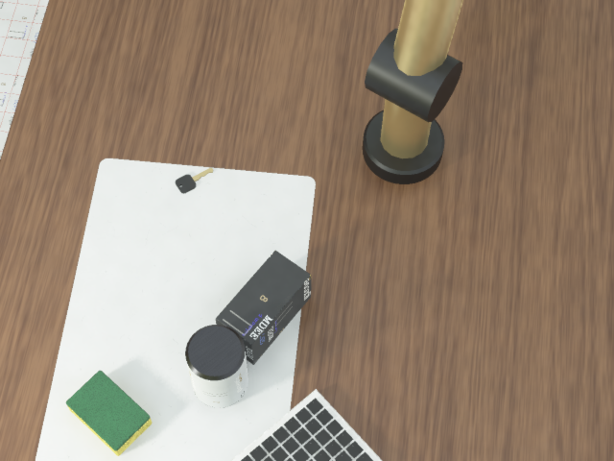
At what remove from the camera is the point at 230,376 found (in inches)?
54.80

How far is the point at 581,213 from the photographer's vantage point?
1621 millimetres

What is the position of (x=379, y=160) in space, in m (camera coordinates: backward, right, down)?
(-1.619, 0.103, -0.099)

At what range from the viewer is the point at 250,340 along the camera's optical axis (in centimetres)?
145.0

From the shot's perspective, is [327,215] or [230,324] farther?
[327,215]

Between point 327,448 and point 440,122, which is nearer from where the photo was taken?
point 327,448

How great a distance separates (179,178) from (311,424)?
41.6 cm

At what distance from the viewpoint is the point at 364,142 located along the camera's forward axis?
163.6 centimetres

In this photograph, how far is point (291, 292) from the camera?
1.482 meters

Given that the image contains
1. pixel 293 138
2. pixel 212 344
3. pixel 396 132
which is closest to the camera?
pixel 212 344

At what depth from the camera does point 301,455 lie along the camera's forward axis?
1437 millimetres

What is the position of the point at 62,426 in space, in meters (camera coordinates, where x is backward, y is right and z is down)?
(-1.470, -0.315, 0.253)

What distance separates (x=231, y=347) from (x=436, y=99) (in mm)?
411

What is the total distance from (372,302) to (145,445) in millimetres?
359

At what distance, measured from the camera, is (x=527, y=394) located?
1.495 metres

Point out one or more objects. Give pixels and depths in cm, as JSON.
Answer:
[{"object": "key", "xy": [190, 181], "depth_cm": 163.7}, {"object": "sponge", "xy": [108, 412], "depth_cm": 145.0}]

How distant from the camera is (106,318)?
154.1 centimetres

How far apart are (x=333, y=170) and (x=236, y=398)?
1.235 feet
